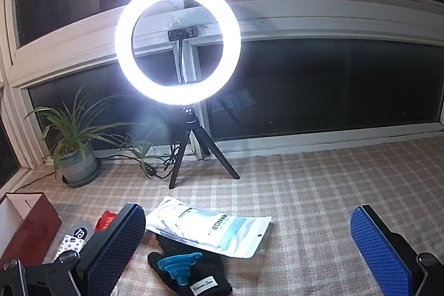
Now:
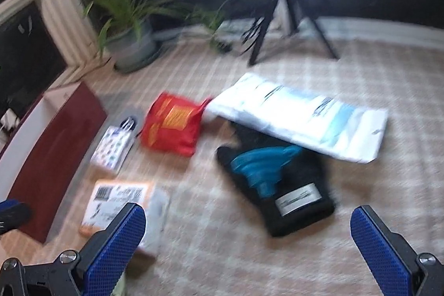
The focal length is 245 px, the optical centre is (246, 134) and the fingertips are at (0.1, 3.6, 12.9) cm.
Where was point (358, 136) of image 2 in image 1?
[246, 240]
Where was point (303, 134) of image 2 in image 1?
[205, 243]
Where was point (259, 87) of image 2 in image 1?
[175, 208]
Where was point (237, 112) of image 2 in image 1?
[160, 229]
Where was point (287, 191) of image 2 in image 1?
[197, 280]
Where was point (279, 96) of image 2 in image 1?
[189, 215]
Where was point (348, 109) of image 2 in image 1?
[240, 220]
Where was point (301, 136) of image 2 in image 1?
[203, 245]
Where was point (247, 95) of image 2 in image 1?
[167, 215]
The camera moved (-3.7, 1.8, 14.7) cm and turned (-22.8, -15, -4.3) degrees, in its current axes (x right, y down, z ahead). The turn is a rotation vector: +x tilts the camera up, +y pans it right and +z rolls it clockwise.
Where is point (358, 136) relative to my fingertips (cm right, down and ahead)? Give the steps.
Same point in image 1: (246, 240)
Lens distortion: too large to triangulate
Estimated depth ≈ 27.8 cm
Right of the camera ≈ 13.8 cm
Down from the camera ≈ 0.3 cm
From the fingertips = (right, down, depth) − fingertips = (13.8, 0.3, 27.8) − (0.1, 3.6, 12.9) = (13.7, -3.3, 14.9) cm
Is that point where the fingertips would close? no
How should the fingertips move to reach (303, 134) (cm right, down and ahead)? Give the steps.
Same point in image 1: (205, 243)
Lens distortion: too large to triangulate
Estimated depth ≈ 29.0 cm
Right of the camera ≈ 6.9 cm
Down from the camera ≈ -0.1 cm
From the fingertips = (right, down, depth) − fingertips = (6.9, -0.1, 29.0) − (0.1, 3.6, 12.9) = (6.8, -3.7, 16.1) cm
Is that point where the fingertips would close? no
